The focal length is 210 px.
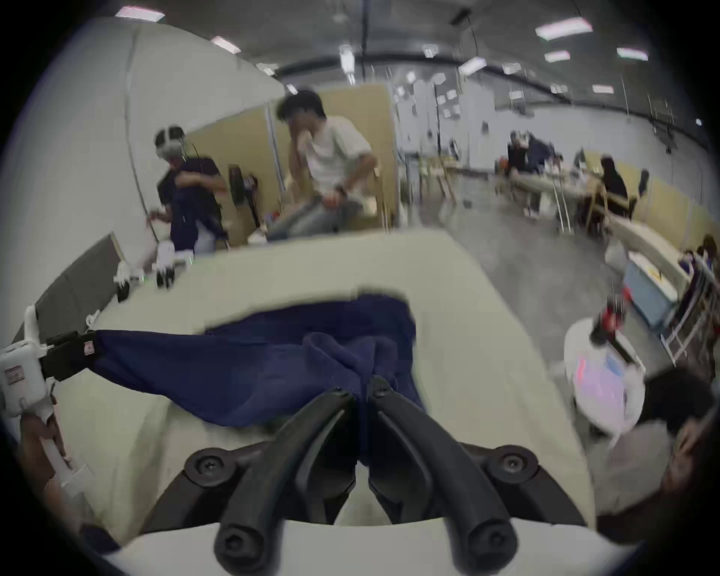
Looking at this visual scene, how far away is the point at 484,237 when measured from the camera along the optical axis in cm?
177.0

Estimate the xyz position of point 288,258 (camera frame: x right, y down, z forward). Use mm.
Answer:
(-252, -106, 719)

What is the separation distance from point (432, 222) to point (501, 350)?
210.9 cm

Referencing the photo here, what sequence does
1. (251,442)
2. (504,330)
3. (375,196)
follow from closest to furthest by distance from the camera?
(251,442) < (504,330) < (375,196)

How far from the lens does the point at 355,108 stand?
1.256m

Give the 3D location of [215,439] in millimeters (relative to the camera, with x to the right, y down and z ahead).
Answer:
(-232, 242, 234)

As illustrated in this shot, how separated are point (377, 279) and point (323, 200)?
2.299 ft

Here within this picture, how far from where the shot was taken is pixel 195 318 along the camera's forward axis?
1.613 ft

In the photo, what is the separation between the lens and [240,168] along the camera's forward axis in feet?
4.855

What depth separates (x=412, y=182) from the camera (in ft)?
10.251

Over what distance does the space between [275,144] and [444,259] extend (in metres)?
1.685

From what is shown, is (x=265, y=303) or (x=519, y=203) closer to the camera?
(x=265, y=303)

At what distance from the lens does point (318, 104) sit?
3.002 feet

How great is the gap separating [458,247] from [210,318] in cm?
79.2

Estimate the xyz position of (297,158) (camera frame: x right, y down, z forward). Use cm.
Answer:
(-37.7, -78.7, 110.8)

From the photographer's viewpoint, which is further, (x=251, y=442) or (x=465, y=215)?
(x=465, y=215)

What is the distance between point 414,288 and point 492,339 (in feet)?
0.720

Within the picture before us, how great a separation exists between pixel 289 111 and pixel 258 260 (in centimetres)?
90.7

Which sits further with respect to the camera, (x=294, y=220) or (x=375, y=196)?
(x=375, y=196)

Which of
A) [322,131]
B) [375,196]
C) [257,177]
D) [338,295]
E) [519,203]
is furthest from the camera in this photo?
[519,203]

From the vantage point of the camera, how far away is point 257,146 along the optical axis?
141.0cm

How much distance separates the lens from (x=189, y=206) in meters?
1.006

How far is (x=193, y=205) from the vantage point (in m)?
1.022
